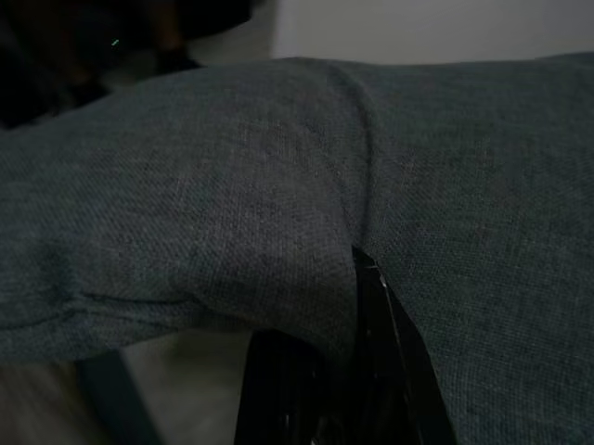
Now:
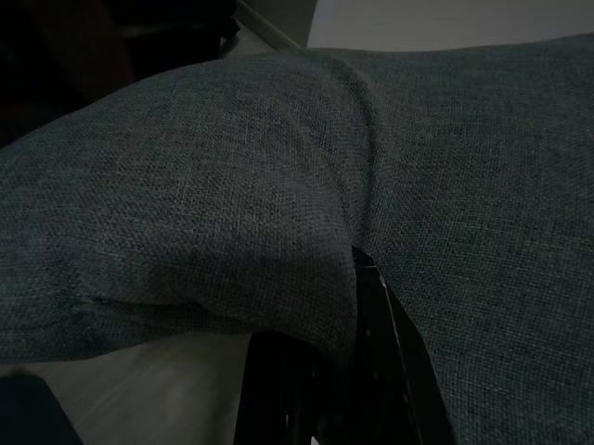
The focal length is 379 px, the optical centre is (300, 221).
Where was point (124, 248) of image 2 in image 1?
on the gripper
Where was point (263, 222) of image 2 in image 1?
moved
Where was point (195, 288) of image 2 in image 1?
on the gripper
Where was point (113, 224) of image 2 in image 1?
on the gripper
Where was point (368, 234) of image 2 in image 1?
moved
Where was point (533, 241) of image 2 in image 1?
moved
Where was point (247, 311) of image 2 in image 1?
on the gripper
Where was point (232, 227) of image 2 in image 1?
moved
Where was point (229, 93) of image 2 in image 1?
on the gripper
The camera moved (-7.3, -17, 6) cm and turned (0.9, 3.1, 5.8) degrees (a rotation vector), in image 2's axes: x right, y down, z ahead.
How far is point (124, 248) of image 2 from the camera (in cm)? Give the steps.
Same point in image 1: it moves with the camera, so can't triangulate
Depth by eye ≈ 6.2 cm
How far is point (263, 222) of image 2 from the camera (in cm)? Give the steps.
Same point in image 1: it moved, so can't triangulate
Depth by eye ≈ 6.5 cm
